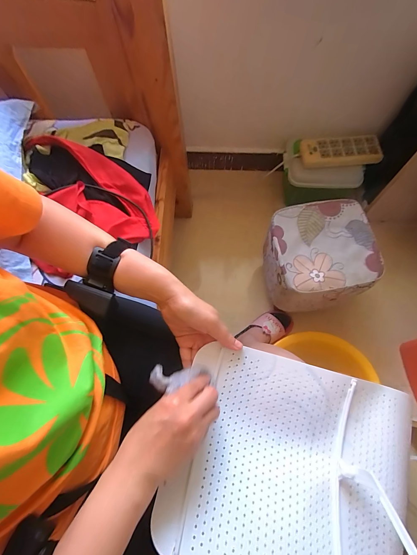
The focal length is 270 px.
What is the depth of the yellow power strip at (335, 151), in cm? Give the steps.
Opposite edges: (298, 154), (381, 149)
Actual size ≈ 27.7 cm
Size in pixels = √((381 − 298)² + (154 − 149)²) = 83 px
Depth = focal length × actual size / size in pixels = 270 × 27.7 / 83 = 90.1 cm
